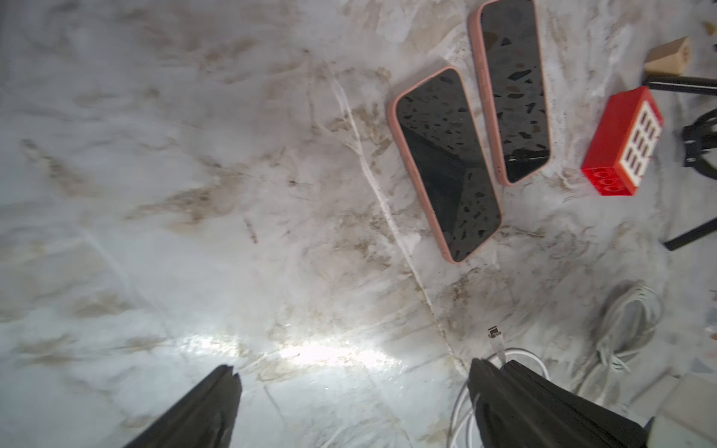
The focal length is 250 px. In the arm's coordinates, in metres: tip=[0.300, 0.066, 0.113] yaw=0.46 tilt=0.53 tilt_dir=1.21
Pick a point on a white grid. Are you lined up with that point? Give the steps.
White grid: at (646, 131)
Going straight down, the gripper lands at: (299, 289)
Error right in the image: about 0.396 m
Error up in the image: about 0.137 m
Image right, in the arm's axes = (cos(yaw), sin(yaw)) = (cos(0.46), sin(0.46)) = (0.896, 0.444)
Image up, in the arm's axes = (-sin(yaw), cos(yaw)) = (-0.444, 0.896)
Move = error right * image right + error up * image up = 0.396 * (0.896, 0.444) + 0.137 * (-0.444, 0.896) = (0.294, 0.299) m
Target = tip + move = (0.300, 0.066) + (0.294, 0.299) = (0.594, 0.365) m
Length of the move = sqrt(0.294^2 + 0.299^2) = 0.419 m
Lined up (within 0.02 m)? 0.419 >= 0.02, so no
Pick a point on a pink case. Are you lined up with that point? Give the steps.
Pink case: at (392, 117)
Going straight down, the gripper lands at: (299, 289)
Error right in the image: about 0.071 m
Error up in the image: about 0.120 m
Image right, in the arm's axes = (cos(yaw), sin(yaw)) = (cos(0.46), sin(0.46)) = (0.896, 0.444)
Image up, in the arm's axes = (-sin(yaw), cos(yaw)) = (-0.444, 0.896)
Move = error right * image right + error up * image up = 0.071 * (0.896, 0.444) + 0.120 * (-0.444, 0.896) = (0.010, 0.139) m
Target = tip + move = (0.300, 0.066) + (0.010, 0.139) = (0.310, 0.205) m
Length of the move = sqrt(0.010^2 + 0.139^2) = 0.139 m
Lined up (within 0.02 m)? 0.139 >= 0.02, so no
